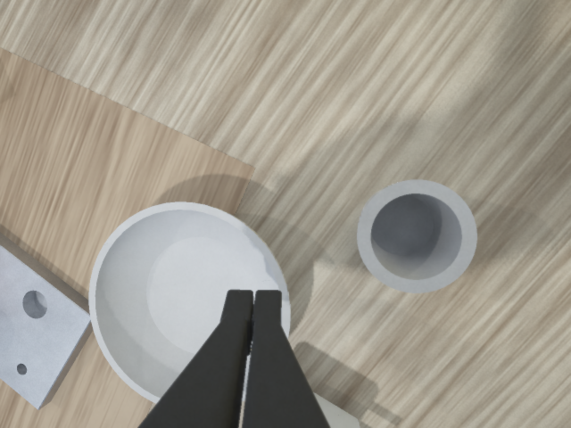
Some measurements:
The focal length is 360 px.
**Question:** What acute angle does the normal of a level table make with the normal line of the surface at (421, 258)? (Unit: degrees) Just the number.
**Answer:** 88

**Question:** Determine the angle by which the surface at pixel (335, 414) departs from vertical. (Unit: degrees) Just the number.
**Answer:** 1

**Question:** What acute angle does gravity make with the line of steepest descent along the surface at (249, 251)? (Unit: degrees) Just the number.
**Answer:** 50

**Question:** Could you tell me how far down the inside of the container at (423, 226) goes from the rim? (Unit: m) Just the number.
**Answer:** 0.038

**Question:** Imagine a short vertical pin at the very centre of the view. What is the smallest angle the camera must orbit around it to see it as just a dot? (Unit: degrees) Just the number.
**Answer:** 11

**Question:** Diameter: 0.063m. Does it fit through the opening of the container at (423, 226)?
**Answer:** nope

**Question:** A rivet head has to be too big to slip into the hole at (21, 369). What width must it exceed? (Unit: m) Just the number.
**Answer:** 0.007

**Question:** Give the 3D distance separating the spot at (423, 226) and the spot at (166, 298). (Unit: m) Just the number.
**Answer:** 0.128

